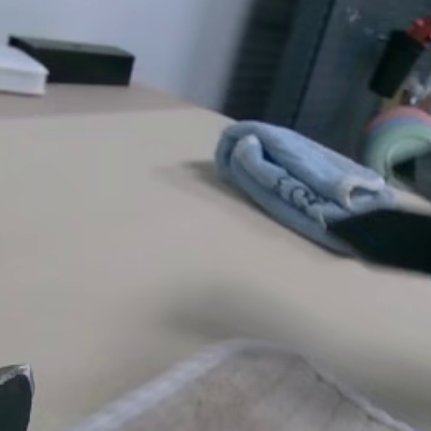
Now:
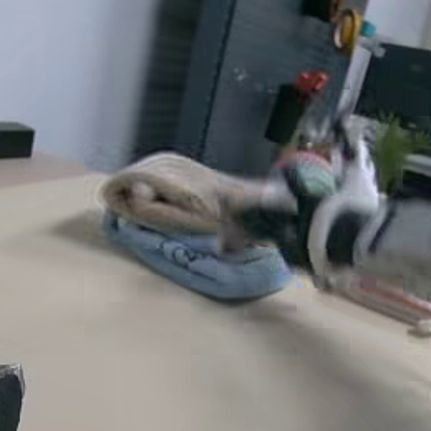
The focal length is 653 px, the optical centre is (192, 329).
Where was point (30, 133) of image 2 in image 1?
[130, 60]
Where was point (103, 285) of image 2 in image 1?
[213, 223]
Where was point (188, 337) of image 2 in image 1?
[310, 287]
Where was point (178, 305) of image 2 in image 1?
[294, 252]
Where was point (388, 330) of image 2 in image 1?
out of view
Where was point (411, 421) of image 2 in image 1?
out of view
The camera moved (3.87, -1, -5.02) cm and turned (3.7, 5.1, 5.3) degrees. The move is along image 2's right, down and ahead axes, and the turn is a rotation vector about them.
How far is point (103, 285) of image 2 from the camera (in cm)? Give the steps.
Same point in image 1: (213, 223)
Lens distortion: small
Without the rotation = (213, 223) rotated by (-3.7, -5.1, -5.3) degrees = (147, 267)
Disparity in x = 147 − 103 = 44 px
Pixels from centre = 147 − 192 = -45 px
Depth = (focal length × move right − pixels from centre × move ahead) / disparity = (653 × 3.87 − (-45) × (-5.02)) / 44 = (2527.11 − 225.9) / 44 = 2301.21 / 44 = 52.3 cm
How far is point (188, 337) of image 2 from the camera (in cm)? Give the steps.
Same point in image 1: (310, 287)
Lens distortion: small
Without the rotation = (310, 287) rotated by (-3.7, -5.1, -5.3) degrees = (248, 322)
Disparity in x = 248 − 188 = 60 px
Pixels from centre = 248 − 192 = 56 px
Depth = (focal length × move right − pixels from centre × move ahead) / disparity = (653 × 3.87 − 56 × (-5.02)) / 60 = (2527.11 − (-281.12)) / 60 = 2808.23 / 60 = 46.8 cm
